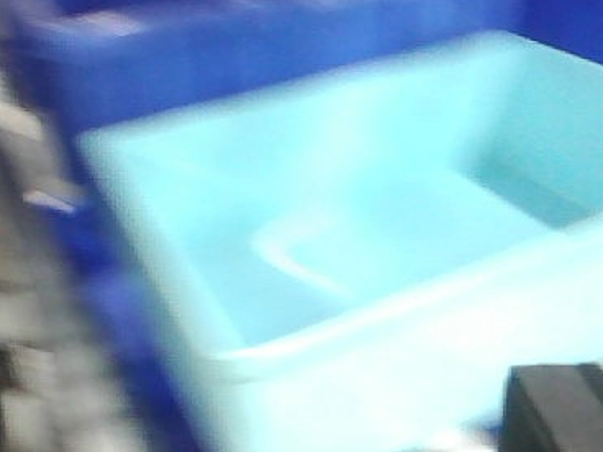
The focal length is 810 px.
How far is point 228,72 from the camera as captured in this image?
53.1 centimetres

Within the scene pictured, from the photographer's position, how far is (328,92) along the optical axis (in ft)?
1.762

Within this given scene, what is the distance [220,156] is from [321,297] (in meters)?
0.109

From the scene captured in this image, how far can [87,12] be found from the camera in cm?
79.7

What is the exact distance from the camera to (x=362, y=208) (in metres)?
0.561

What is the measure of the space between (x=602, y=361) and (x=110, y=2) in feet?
1.960

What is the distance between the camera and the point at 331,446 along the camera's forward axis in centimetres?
35.9

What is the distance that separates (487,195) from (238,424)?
30.4 cm

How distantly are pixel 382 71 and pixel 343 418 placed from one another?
274 millimetres

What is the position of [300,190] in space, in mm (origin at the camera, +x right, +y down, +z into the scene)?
(-1, -24, 550)

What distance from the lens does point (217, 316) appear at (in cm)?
48.0

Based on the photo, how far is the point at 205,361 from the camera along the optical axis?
1.026 feet

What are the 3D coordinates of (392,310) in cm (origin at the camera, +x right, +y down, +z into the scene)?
(3.7, 3.4, 33.6)

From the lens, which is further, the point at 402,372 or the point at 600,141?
the point at 600,141

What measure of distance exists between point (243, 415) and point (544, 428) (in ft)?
0.763

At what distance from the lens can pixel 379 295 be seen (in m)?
0.496

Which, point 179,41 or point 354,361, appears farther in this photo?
point 179,41

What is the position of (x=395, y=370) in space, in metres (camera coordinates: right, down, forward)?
(0.040, 0.062, 0.354)

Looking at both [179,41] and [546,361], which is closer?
[546,361]

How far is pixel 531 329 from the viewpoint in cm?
38.6

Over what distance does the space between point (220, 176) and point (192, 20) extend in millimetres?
100
